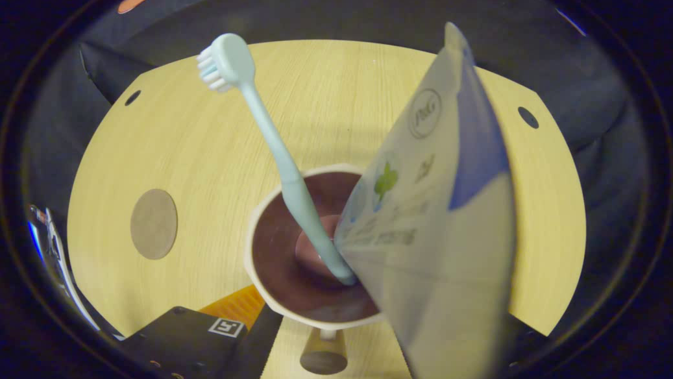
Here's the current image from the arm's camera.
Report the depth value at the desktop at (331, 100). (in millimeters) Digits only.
230
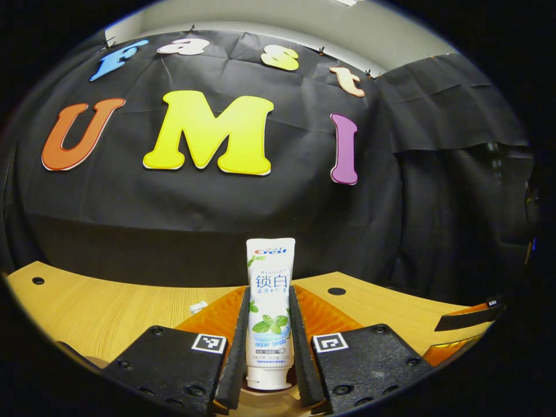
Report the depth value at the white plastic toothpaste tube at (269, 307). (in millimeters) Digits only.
103
